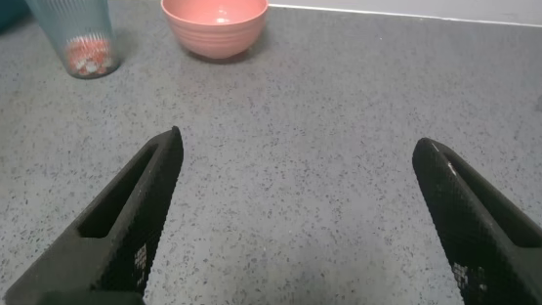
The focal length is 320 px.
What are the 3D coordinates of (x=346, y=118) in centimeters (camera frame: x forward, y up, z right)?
(40.0, 4.2, 9.5)

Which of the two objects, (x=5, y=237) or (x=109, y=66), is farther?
(x=109, y=66)

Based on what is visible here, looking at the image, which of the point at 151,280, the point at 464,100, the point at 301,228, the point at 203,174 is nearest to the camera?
the point at 151,280

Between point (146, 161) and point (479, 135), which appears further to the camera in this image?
point (479, 135)

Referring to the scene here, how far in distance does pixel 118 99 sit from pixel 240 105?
0.505 ft

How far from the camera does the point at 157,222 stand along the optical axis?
0.10 metres

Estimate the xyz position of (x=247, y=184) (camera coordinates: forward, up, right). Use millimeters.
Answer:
(321, -32, -24)

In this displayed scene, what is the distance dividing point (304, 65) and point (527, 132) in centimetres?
30.9

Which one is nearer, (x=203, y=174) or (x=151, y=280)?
(x=151, y=280)

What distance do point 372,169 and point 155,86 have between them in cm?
29.5

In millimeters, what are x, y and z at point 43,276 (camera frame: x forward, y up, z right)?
(65, -26, -47)

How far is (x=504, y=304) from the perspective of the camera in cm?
7.2

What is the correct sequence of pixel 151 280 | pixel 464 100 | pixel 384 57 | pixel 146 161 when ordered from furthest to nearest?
pixel 384 57 → pixel 464 100 → pixel 151 280 → pixel 146 161

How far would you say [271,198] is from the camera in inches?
12.21

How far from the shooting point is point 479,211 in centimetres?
8.5

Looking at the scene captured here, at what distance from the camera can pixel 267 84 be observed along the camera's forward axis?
43.8 centimetres

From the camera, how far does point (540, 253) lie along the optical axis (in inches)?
2.85

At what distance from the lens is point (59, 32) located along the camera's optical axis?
1.211ft

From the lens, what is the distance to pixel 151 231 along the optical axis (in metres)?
0.09

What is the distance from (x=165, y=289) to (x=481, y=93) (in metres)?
0.48

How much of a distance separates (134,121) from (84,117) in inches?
2.37

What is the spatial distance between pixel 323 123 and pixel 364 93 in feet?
0.30

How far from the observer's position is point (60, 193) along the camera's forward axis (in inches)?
11.83
